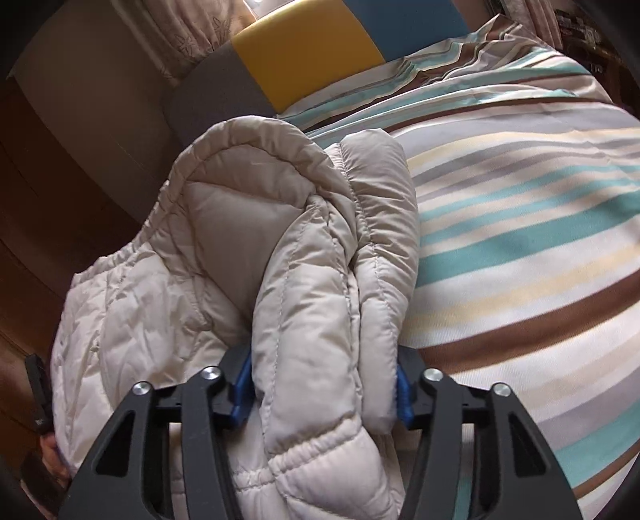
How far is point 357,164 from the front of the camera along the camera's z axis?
13.3 centimetres

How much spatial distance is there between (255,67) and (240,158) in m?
0.796

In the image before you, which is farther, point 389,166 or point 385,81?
point 385,81

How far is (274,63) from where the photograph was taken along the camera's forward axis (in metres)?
0.591

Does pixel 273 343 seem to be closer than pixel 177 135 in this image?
Yes

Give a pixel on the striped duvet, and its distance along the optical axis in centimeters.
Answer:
[520,239], 10.1 centimeters

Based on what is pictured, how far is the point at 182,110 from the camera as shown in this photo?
69.7cm

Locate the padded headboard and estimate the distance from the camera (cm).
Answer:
(303, 60), 58.3 cm

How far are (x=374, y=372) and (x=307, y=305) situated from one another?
36 millimetres

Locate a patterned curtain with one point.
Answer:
(192, 36)

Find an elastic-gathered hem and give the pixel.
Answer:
(119, 256)

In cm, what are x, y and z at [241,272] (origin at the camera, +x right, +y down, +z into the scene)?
(-4.2, 0.3, 12.8)

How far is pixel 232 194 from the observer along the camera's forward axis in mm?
125

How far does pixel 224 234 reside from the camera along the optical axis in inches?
5.02

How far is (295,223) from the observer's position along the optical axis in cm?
11.5

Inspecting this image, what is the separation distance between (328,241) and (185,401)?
0.273ft

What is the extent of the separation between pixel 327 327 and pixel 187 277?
0.114 metres

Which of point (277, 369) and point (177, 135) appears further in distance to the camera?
point (177, 135)

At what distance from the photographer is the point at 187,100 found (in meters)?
0.672

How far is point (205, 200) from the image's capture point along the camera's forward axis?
0.128 metres

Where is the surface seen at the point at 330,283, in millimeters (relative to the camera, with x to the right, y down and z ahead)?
(4, 6, 96)
